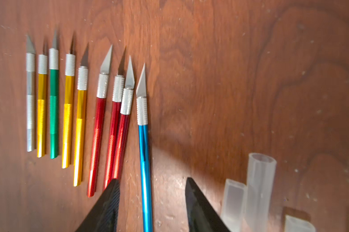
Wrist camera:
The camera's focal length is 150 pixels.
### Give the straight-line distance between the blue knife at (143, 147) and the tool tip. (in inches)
1.3 in from the fingertips.

